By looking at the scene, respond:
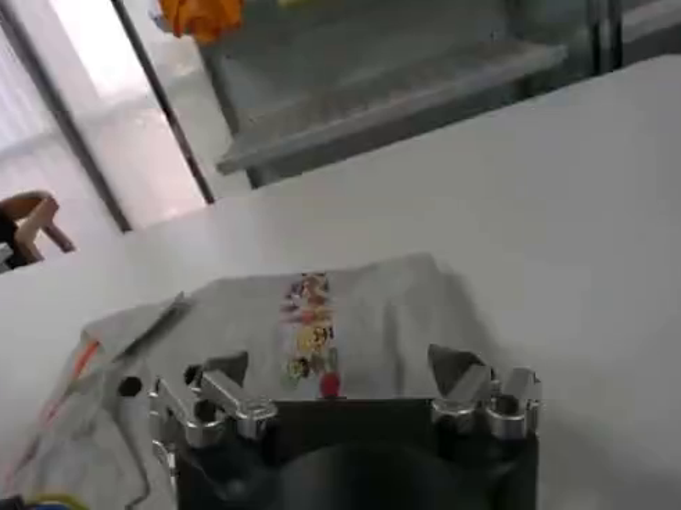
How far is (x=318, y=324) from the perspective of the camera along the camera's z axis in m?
0.287

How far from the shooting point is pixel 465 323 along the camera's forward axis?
290mm

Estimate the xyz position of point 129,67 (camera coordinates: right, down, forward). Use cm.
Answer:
(-79.2, -70.4, 170.9)

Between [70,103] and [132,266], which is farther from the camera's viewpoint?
[70,103]

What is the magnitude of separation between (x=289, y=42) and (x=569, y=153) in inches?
47.35

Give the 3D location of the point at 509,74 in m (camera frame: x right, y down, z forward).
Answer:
(0.403, -0.431, 1.108)

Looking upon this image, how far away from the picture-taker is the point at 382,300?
29.0 cm

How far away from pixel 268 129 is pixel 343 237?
99.2cm

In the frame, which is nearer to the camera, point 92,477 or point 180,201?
point 92,477

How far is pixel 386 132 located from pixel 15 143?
153.2 cm

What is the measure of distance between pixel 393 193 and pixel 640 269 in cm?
26.7

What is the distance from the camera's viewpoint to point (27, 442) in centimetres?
31.4

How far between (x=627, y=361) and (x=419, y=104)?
99.7cm

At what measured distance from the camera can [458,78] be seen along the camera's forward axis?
1153 millimetres

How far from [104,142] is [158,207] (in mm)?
331

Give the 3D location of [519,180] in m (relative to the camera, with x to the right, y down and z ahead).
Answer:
(0.167, -0.069, 0.434)

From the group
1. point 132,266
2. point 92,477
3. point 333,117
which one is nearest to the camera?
point 92,477

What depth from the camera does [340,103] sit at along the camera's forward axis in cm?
132.4

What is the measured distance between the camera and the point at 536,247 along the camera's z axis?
0.336 metres

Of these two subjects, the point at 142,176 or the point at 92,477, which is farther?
the point at 142,176

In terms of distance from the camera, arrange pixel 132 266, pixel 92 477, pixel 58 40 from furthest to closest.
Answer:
pixel 58 40 → pixel 132 266 → pixel 92 477

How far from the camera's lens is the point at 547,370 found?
23.8 cm

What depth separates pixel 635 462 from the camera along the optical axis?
18.5cm
